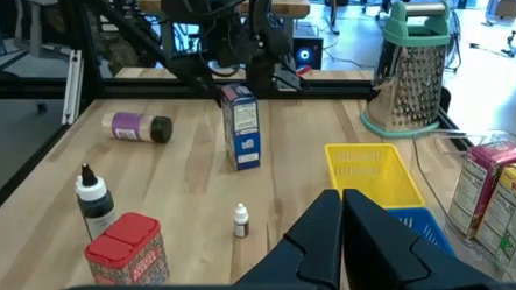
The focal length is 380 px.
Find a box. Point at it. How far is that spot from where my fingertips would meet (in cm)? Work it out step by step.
Where the fingertips would meet: pixel (349, 211), depth ≈ 10.9 cm
Box: pixel (242, 128), depth ≈ 58.2 cm
Forward = object depth − fingertip depth = 58.2 − 10.9 = 47.3 cm
Right of the fingertips ≈ -11.7 cm
Down from the fingertips ≈ -4.6 cm
Distance = √(forward² + right² + down²) = √(47.3² + (-11.7)² + (-4.6)²) = 48.9 cm
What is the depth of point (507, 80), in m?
3.33
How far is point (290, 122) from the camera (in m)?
0.76
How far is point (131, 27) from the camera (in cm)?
74.1
